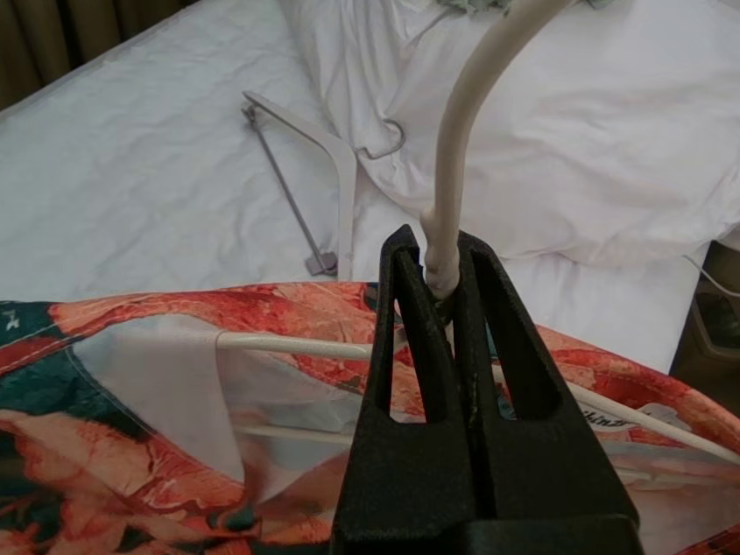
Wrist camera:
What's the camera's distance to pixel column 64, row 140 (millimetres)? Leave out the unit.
972

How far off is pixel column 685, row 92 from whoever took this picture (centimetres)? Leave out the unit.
90.3

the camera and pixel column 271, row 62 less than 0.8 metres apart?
no

